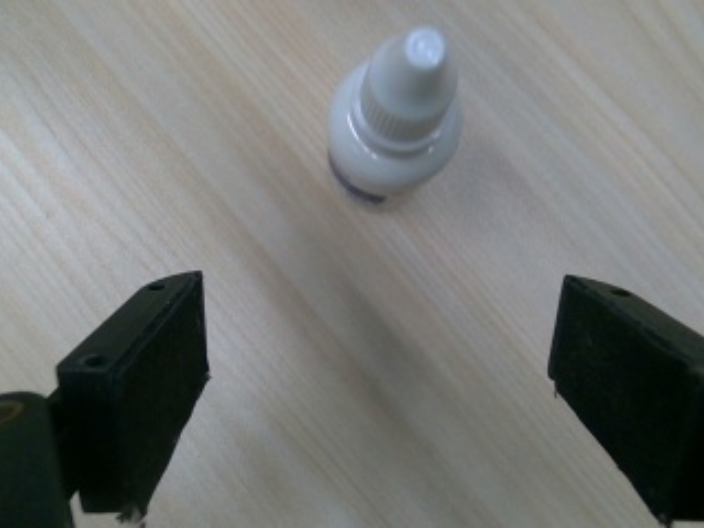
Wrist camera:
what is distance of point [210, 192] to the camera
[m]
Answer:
0.153 m
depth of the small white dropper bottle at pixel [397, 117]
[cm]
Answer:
9.2 cm
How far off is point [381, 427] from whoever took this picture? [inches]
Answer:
6.2 in
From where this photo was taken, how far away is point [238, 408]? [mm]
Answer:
154 mm
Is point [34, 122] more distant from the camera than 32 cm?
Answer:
no
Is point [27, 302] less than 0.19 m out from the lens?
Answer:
yes
